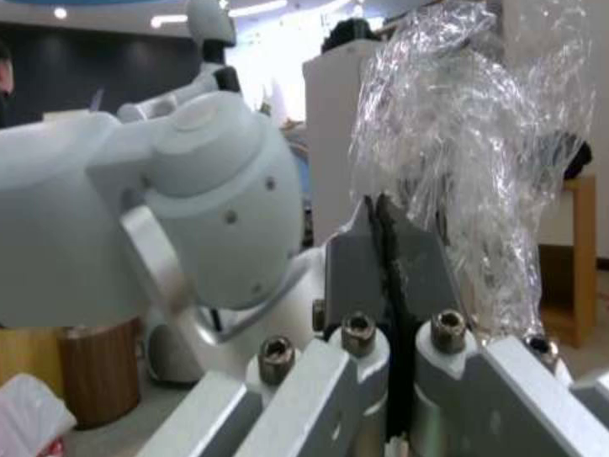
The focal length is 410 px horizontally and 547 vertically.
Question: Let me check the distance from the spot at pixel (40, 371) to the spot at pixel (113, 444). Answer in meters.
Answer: 0.307 meters

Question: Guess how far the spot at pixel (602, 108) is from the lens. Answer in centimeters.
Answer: 189.8 centimeters

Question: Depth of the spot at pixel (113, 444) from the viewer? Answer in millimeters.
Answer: 1259 millimeters

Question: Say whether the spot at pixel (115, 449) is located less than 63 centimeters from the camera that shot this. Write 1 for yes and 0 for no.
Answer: 0

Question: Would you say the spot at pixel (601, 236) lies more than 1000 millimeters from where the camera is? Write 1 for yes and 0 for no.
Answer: 1

